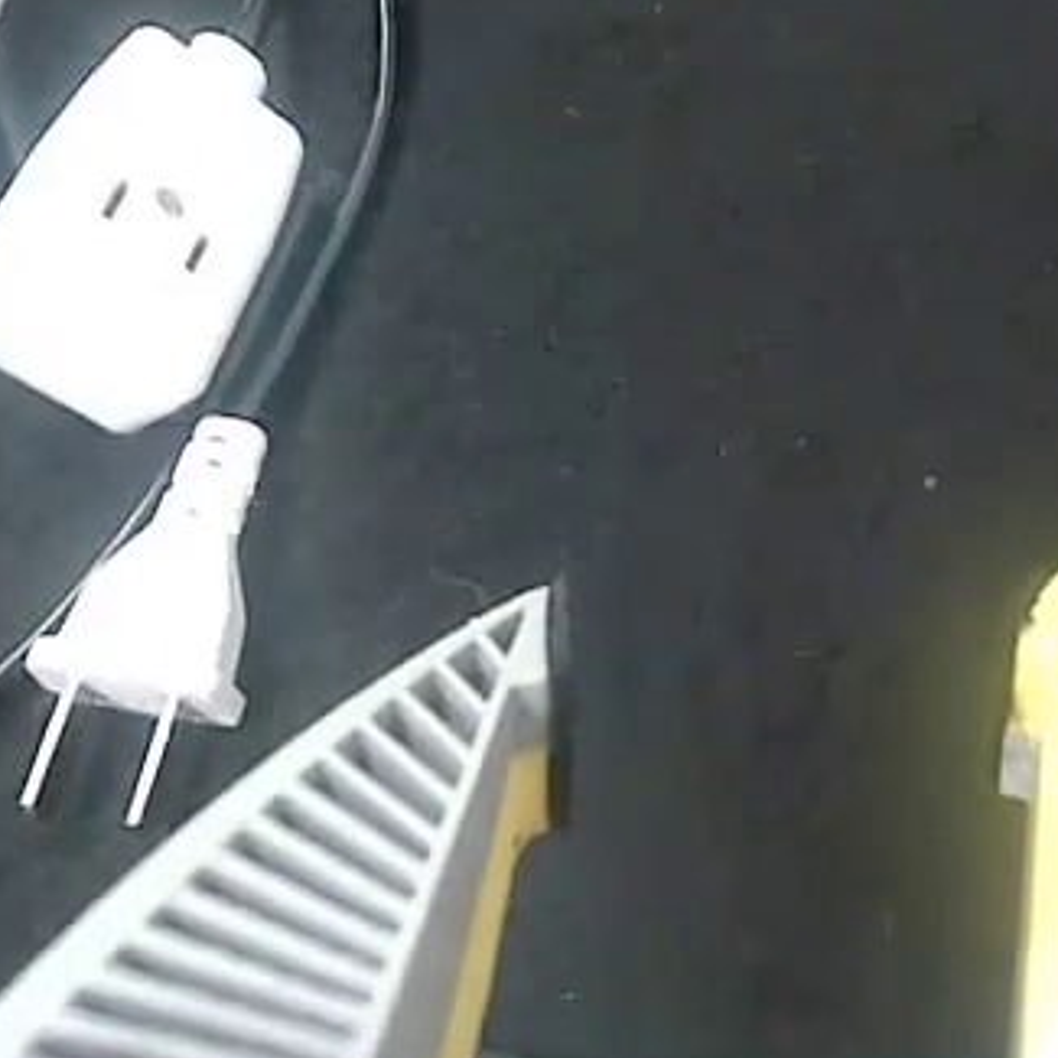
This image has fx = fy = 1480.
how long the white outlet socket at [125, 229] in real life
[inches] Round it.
2 in
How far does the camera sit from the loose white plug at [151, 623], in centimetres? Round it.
18 cm
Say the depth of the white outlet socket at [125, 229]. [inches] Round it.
7 in
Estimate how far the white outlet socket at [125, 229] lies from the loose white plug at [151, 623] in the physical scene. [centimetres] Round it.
5 cm
